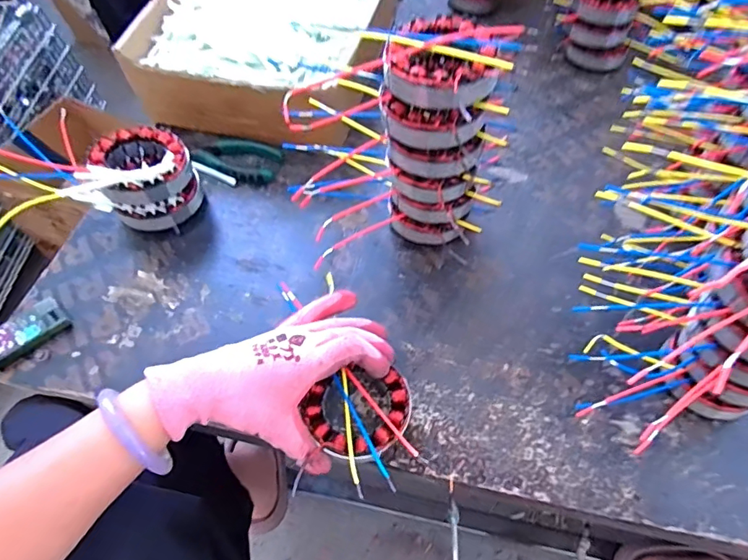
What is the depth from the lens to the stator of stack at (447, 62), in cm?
36.2
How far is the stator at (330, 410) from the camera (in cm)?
38.2
